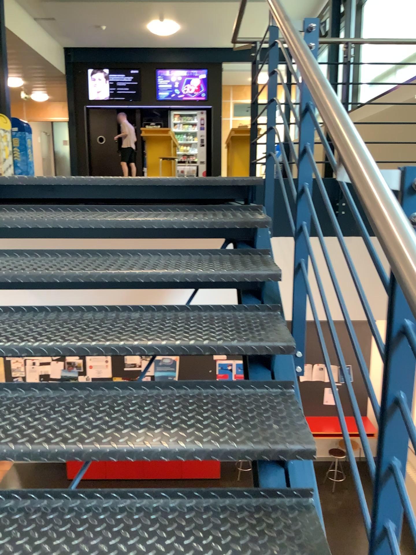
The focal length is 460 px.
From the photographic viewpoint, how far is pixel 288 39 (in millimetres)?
1228

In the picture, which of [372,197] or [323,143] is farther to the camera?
[323,143]

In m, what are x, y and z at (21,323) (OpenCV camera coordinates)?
(-0.64, 0.18, 1.60)

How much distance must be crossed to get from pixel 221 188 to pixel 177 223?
354mm

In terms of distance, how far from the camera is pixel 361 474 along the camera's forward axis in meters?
0.97

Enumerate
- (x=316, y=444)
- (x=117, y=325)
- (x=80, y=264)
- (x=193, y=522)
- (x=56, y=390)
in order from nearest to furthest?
1. (x=193, y=522)
2. (x=316, y=444)
3. (x=56, y=390)
4. (x=117, y=325)
5. (x=80, y=264)

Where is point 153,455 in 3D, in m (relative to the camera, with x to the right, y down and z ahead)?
(-0.14, 0.47, 1.18)

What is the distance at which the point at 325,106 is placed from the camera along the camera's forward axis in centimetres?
85

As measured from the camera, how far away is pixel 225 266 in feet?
5.77

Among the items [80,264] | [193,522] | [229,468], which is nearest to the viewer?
[193,522]

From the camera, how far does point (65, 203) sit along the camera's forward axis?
225cm

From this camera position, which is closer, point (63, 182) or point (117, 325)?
point (117, 325)

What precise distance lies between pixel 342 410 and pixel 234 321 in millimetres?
536

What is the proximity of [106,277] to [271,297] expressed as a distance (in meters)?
0.64

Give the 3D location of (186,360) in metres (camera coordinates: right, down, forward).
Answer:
(-0.08, 0.35, 1.85)

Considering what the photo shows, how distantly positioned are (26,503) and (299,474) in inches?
28.5

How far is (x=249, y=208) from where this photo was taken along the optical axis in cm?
222

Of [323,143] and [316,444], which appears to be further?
[323,143]

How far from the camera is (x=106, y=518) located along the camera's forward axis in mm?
1153

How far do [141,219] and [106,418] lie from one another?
1056 millimetres

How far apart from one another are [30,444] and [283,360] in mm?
807

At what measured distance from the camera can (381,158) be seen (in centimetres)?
341

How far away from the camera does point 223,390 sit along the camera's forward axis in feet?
4.84
